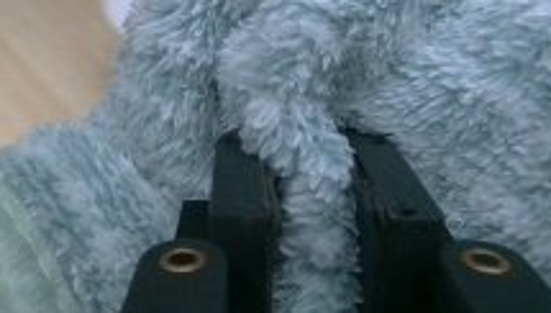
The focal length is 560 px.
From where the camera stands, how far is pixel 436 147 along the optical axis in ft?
0.317

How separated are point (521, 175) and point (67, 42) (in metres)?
0.113

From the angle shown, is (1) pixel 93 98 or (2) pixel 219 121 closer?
(2) pixel 219 121

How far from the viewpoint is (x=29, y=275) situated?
87 millimetres

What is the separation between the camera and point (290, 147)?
89 millimetres

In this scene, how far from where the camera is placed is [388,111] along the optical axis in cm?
9.7

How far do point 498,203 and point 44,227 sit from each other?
75 millimetres

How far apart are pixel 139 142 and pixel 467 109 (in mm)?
59

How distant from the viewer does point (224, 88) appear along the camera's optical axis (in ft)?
0.319

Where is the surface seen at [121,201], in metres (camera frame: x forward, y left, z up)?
(0.096, 0.027, -0.008)

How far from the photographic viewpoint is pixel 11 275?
8.7 centimetres

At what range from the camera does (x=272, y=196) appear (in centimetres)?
8.5

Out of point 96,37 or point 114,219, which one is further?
point 96,37

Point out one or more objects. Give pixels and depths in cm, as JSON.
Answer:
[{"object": "towel", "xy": [480, 37], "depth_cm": 9.6}]

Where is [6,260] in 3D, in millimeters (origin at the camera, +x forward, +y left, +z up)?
(88, 43, -17)

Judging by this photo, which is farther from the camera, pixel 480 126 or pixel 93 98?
pixel 93 98

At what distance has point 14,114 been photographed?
0.132 meters
